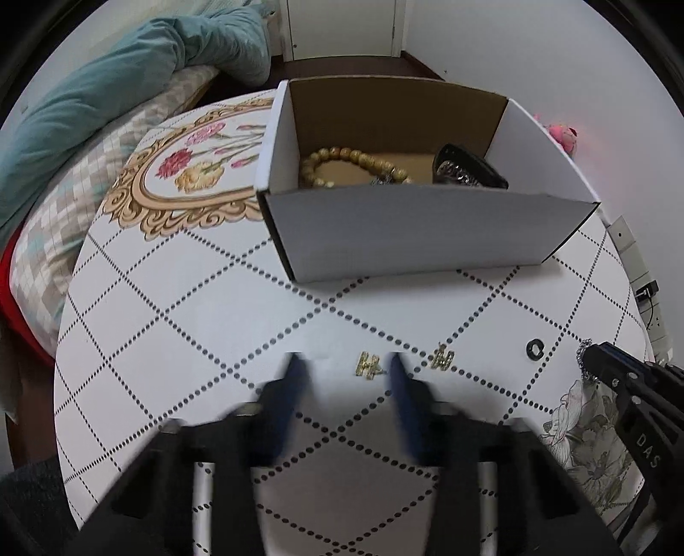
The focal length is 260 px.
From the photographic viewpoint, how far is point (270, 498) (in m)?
0.097

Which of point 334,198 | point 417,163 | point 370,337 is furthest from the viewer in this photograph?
point 417,163

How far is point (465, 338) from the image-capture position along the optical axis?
13.2cm

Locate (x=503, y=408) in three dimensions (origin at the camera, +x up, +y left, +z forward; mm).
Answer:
(-65, -87, 114)

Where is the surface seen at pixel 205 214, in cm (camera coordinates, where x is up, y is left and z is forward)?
(5.6, 10.2, 17.1)

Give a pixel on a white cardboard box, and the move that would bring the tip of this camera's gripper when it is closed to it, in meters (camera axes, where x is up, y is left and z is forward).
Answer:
(427, 231), offset (0.061, -0.037, -0.021)

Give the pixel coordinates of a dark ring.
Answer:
(535, 347)

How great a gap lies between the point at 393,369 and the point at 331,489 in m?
0.068

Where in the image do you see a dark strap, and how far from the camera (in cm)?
(470,170), 16.1 cm

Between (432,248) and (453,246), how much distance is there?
0.011 m

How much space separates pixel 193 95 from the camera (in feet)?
1.367

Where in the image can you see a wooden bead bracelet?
[342,164]

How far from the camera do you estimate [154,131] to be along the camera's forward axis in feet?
0.811

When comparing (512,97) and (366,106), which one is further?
(512,97)

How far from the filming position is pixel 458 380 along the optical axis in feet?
0.400

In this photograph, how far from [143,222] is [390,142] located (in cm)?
21.6

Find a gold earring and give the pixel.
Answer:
[368,364]

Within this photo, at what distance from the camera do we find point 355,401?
119 millimetres

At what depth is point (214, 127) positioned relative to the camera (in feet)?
0.750

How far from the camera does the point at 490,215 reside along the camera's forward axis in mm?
100

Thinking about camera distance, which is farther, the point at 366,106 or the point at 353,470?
the point at 366,106

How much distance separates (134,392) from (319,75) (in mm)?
1741

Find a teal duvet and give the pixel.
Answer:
[107,99]
